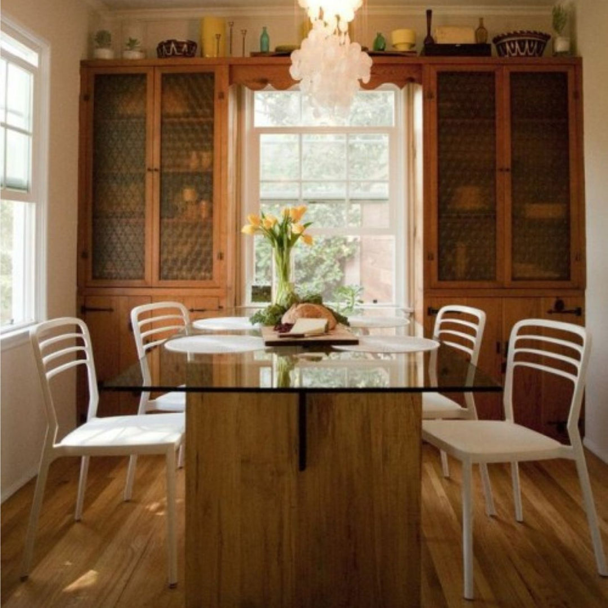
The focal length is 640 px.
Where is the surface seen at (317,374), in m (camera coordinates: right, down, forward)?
(0.04, 0.20, 1.83)

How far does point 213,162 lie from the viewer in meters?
3.94

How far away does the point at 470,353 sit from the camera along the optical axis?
2879 mm

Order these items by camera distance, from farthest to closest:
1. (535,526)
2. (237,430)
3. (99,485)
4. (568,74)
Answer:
(568,74) > (99,485) > (535,526) > (237,430)

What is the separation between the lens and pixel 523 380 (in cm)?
387

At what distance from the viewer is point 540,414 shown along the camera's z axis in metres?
3.85

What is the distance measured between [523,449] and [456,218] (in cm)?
197

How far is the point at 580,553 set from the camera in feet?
8.05

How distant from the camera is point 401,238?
4.29 m

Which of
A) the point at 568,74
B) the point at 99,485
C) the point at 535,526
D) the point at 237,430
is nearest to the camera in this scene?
the point at 237,430

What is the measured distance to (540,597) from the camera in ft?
7.02

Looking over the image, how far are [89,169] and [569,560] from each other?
330 cm

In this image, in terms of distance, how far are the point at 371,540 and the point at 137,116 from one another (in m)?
3.00

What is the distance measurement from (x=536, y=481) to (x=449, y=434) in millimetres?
1205

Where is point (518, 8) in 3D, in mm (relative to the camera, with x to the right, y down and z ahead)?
(1361, -1875, 4066)

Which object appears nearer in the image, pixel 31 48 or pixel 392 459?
pixel 392 459

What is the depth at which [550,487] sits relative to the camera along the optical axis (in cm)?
320

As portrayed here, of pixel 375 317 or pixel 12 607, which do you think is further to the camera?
pixel 375 317

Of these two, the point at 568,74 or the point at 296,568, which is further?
the point at 568,74

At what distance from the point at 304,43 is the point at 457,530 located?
6.93 ft

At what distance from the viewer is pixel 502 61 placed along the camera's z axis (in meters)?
3.84

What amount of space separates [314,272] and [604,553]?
2.51 metres

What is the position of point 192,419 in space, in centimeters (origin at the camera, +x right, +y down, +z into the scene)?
(-34, 35, 193)
